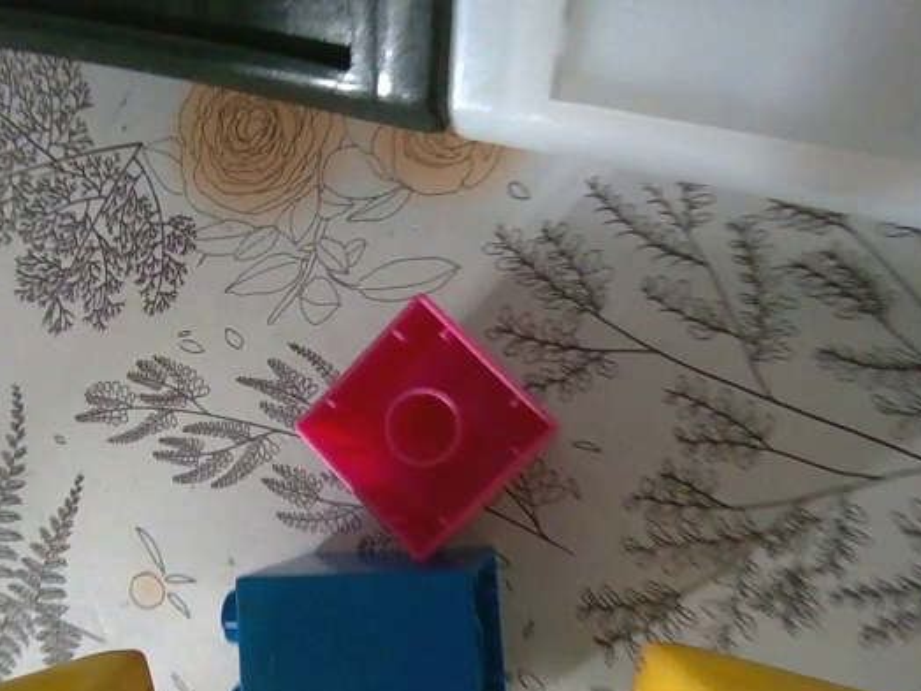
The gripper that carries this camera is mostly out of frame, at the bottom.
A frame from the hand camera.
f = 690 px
| the blue brick forward offset from the fingertips along the tool axis (inches) | 0.4 |
